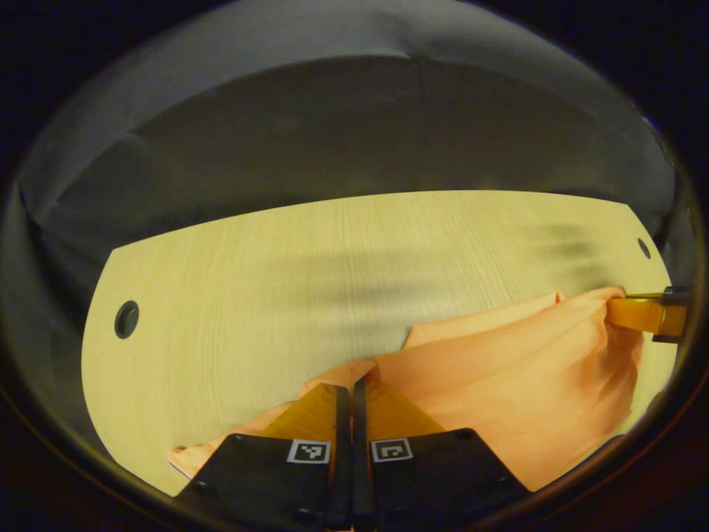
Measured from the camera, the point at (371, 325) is 17.8 cm away.
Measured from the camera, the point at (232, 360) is 16.1 cm away.
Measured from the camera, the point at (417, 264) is 21.2 cm away.
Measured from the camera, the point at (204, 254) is 23.2 cm away.
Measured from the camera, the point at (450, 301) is 18.6 cm away.
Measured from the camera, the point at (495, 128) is 20.0 cm away.
